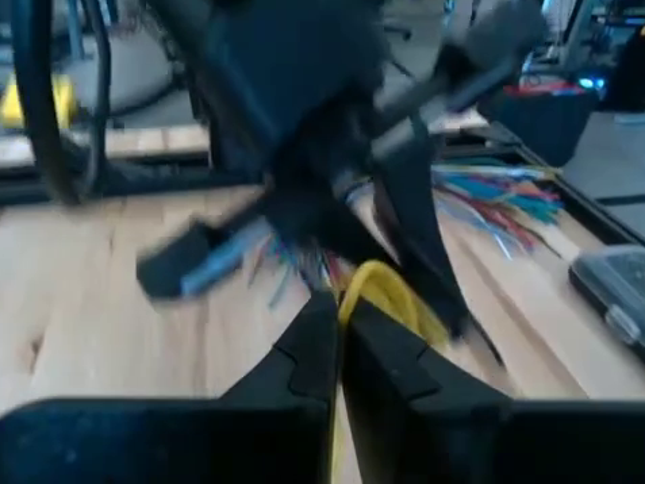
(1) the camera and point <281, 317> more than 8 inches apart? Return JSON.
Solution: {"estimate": true}
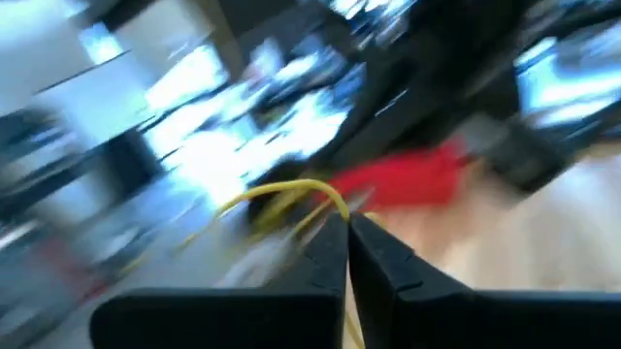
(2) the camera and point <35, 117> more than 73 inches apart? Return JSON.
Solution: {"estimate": true}
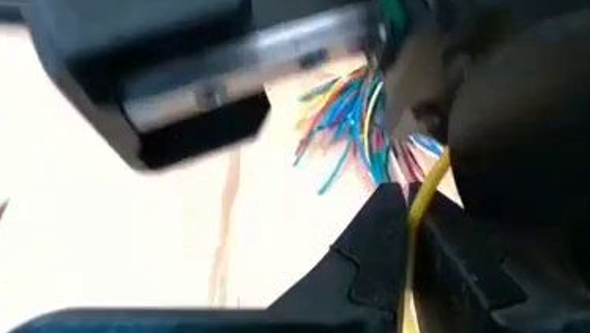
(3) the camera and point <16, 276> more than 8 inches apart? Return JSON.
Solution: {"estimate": true}
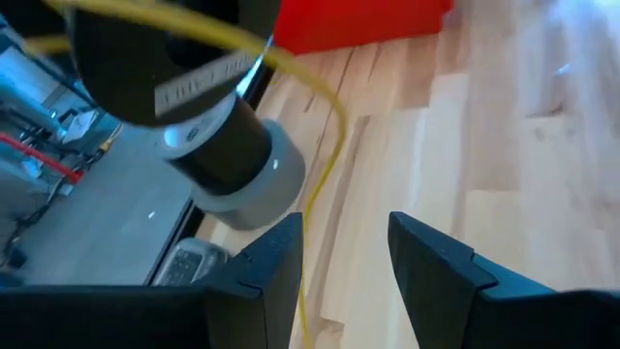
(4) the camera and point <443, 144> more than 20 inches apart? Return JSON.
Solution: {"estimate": false}
